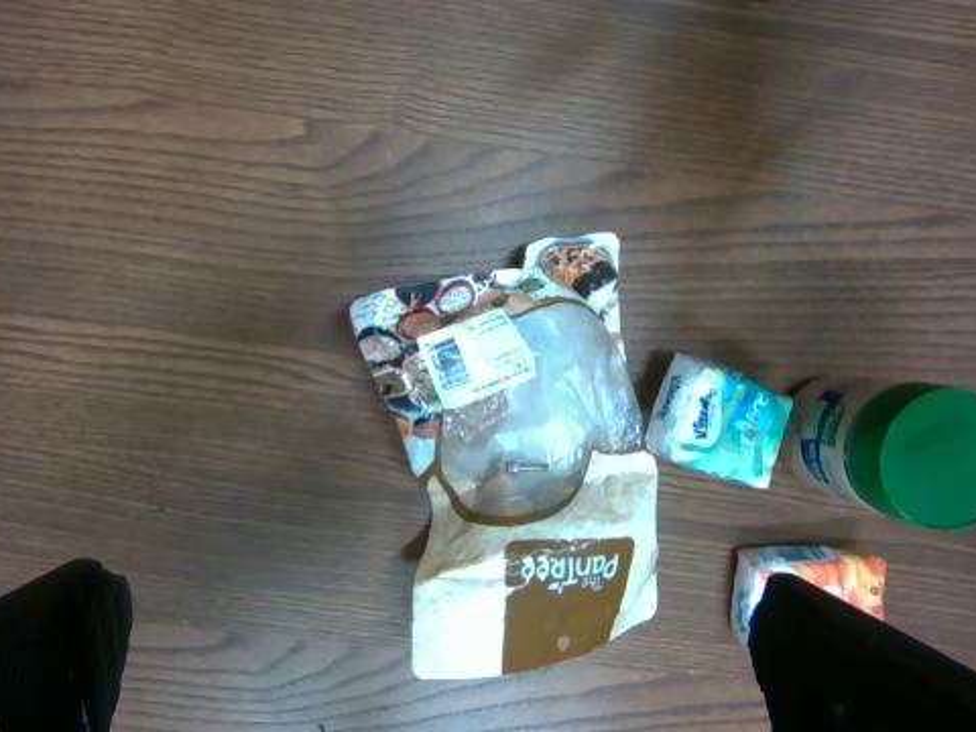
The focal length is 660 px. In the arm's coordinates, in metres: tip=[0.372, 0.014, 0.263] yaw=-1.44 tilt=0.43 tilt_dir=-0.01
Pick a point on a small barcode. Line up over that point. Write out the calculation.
Small barcode: at (454, 375)
Spot straight below the gripper: (403, 419)
Offset right in the image ≈ 0.024 m
Offset up in the image ≈ 0.023 m
Image right, in the arm's axes = (cos(yaw), sin(yaw)) = (cos(-1.44), sin(-1.44)) = (0.130, -0.991)
Image up, in the arm's axes = (-sin(yaw), cos(yaw)) = (0.991, 0.130)
Move = offset right × image right + offset up × image up = 0.024 × (0.130, -0.991) + 0.023 × (0.991, 0.130) = (0.026, -0.021) m
Goal = tip + move = (0.372, 0.014) + (0.026, -0.021) = (0.398, -0.007) m
Length of the move = √(0.026² + (-0.021)²) = 0.033 m
Lined up before the move (within 0.02 m)? 0.033 ≥ 0.02, so no
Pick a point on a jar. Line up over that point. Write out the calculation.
Jar: at (905, 446)
Spot straight below the gripper: (403, 419)
Offset right in the image ≈ 0.224 m
Offset up in the image ≈ -0.005 m
Image right, in the arm's axes = (cos(yaw), sin(yaw)) = (cos(-1.44), sin(-1.44)) = (0.130, -0.991)
Image up, in the arm's axes = (-sin(yaw), cos(yaw)) = (0.991, 0.130)
Move = offset right × image right + offset up × image up = 0.224 × (0.130, -0.991) + (-0.005) × (0.991, 0.130) = (0.024, -0.223) m
Goal = tip + move = (0.372, 0.014) + (0.024, -0.223) = (0.396, -0.209) m
Length of the move = √(0.024² + (-0.223)²) = 0.224 m
Lined up before the move (within 0.02 m)? 0.224 ≥ 0.02, so no
